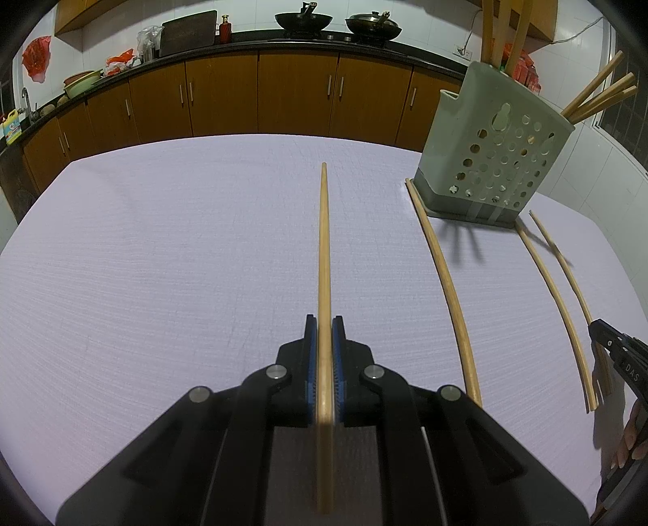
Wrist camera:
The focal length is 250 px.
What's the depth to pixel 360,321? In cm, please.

13.9

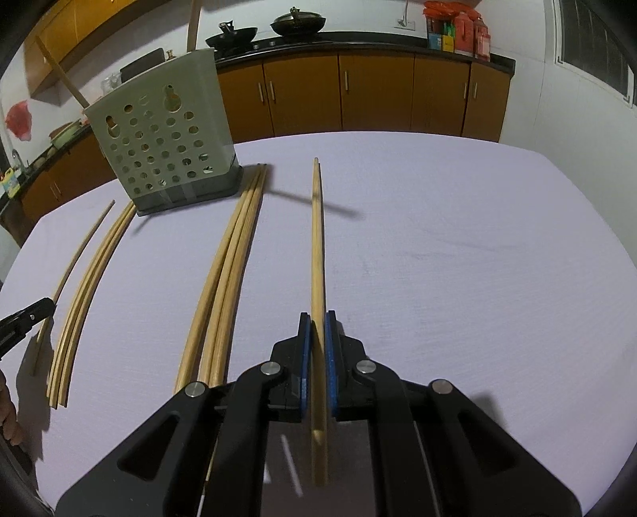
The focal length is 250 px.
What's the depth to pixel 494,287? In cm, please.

13.5

